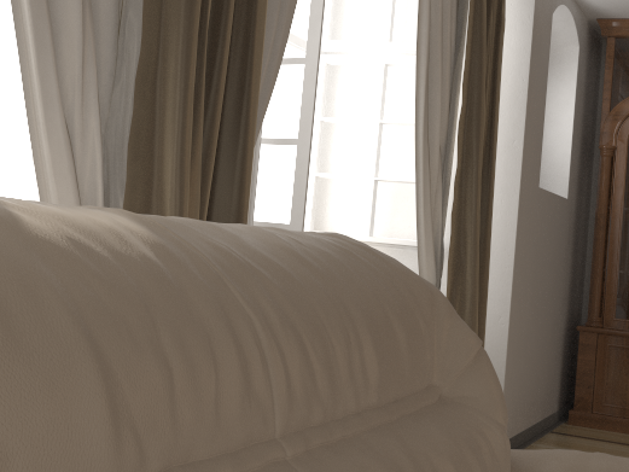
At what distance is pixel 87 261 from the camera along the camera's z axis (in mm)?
961

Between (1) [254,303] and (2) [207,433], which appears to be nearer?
(2) [207,433]

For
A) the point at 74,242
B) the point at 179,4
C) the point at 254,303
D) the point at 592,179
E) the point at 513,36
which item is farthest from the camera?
the point at 592,179

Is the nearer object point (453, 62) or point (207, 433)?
point (207, 433)

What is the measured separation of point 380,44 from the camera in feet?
16.7

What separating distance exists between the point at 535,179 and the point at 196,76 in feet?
10.5

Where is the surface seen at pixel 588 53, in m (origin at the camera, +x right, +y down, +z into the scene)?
(1.60, -1.07, 6.29)

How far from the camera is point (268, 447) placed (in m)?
1.11

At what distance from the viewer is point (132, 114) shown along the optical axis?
2270 mm

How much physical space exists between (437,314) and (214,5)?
1.01 m

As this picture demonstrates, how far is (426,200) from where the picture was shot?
4.21 metres

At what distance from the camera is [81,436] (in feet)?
2.69

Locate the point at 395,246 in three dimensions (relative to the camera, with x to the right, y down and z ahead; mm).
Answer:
(374, 49, 5017)

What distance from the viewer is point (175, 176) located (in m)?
2.13

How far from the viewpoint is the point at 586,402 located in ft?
20.0

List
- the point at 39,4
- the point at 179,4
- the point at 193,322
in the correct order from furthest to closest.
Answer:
the point at 179,4, the point at 39,4, the point at 193,322

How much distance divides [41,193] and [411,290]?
29.7 inches

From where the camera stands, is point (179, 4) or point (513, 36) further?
point (513, 36)

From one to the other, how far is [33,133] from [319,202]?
3.31 m

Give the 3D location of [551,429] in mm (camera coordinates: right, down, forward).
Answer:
(1256, 1024, 5850)

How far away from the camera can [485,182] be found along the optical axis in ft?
15.3

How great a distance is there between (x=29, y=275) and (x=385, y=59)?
4.30 m

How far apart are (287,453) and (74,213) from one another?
34 cm
